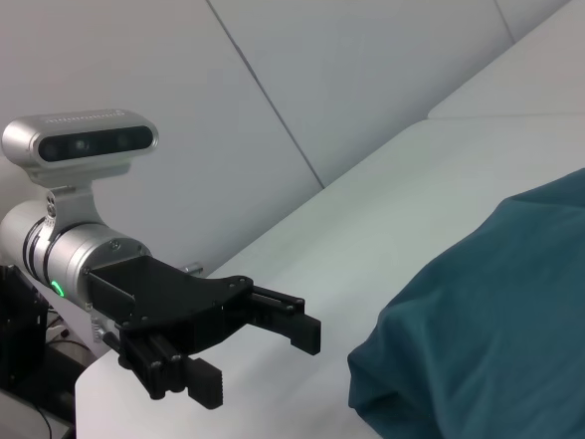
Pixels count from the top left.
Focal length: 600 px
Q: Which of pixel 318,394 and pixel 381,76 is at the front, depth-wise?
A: Pixel 318,394.
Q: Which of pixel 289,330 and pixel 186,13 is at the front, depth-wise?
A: Pixel 289,330.
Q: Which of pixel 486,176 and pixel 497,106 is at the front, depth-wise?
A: Pixel 486,176.
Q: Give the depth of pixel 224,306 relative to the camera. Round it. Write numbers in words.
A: Fourteen inches.
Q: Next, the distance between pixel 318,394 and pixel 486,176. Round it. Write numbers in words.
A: Eleven inches.
